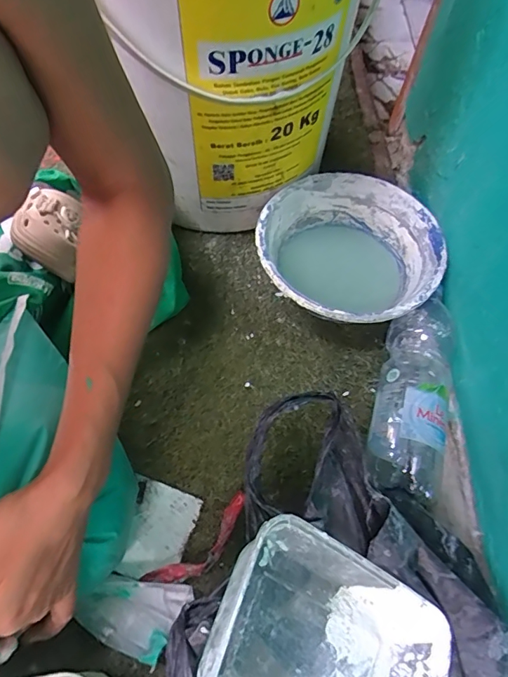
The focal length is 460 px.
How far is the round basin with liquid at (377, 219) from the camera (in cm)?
52.1
